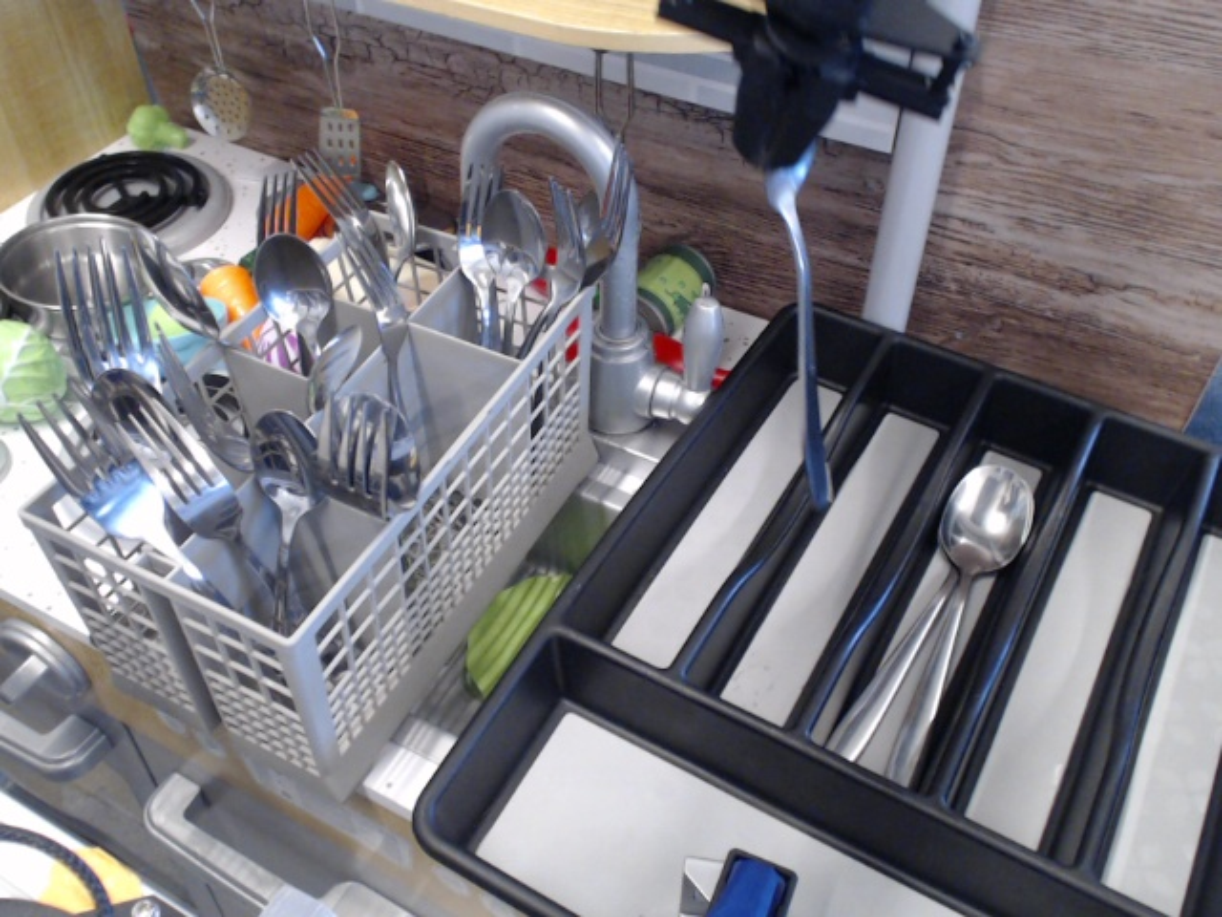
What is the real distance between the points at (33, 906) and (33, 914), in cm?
0.2
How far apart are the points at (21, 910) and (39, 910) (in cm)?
0.4
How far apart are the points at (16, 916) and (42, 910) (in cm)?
0.5
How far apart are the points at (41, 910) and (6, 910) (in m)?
0.007
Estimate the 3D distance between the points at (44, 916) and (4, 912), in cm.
0.9
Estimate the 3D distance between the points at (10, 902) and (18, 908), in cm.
0.2
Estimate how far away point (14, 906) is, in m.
0.25
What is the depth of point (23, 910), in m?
0.25
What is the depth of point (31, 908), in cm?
25.2
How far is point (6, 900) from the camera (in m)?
0.25
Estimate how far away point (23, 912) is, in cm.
25.1
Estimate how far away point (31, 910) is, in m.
0.25
